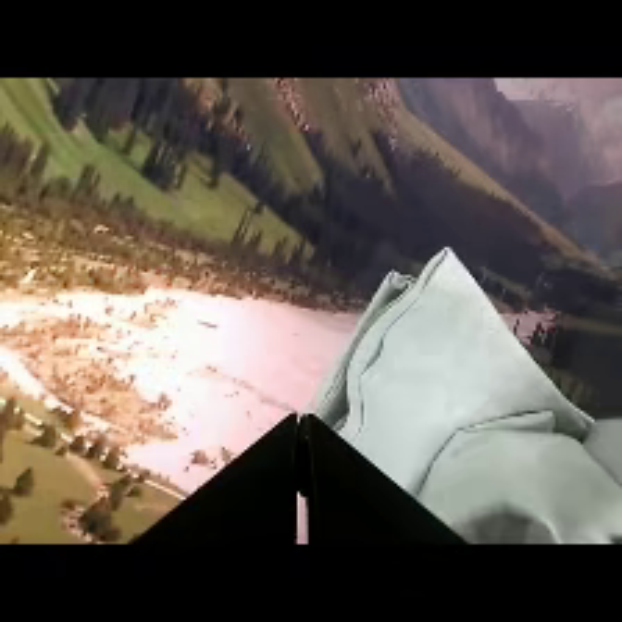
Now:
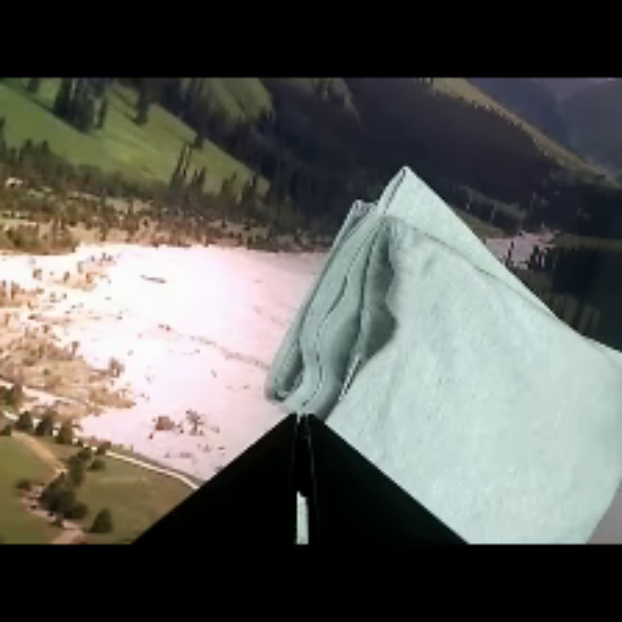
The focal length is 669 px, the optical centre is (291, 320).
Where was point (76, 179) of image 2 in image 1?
[153, 230]
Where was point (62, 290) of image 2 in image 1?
[128, 327]
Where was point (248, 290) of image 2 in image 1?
[287, 341]
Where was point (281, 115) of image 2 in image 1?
[331, 190]
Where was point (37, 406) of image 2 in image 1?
[91, 431]
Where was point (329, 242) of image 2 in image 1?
[360, 305]
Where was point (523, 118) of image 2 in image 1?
[533, 210]
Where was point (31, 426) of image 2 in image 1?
[83, 449]
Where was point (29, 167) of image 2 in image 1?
[115, 218]
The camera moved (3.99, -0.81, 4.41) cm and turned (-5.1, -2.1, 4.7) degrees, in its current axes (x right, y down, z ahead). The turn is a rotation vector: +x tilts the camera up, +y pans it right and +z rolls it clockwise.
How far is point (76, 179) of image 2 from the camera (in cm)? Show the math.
Same point in image 1: (153, 230)
Lens distortion: small
Corrected for the turn = (153, 230) rotated by (5.1, 2.1, -4.7) degrees = (167, 180)
Disparity in x = 167 - 76 = 91 px
Pixels from centre = 167 - 291 = -124 px
Depth = (focal length · move right - pixels from centre · move ahead) / disparity = (669 · 3.99 - (-124) · 4.41) / 91 = (2669.31 - (-546.84)) / 91 = 3216.15 / 91 = 35.3 cm
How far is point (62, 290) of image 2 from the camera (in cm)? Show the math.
Same point in image 1: (128, 327)
Lens distortion: small
Corrected for the turn = (128, 327) rotated by (5.1, 2.1, -4.7) degrees = (152, 280)
Disparity in x = 152 - 62 = 90 px
Pixels from centre = 152 - 291 = -139 px
Depth = (focal length · move right - pixels from centre · move ahead) / disparity = (669 · 3.99 - (-139) · 4.41) / 90 = (2669.31 - (-612.99)) / 90 = 3282.3 / 90 = 36.5 cm
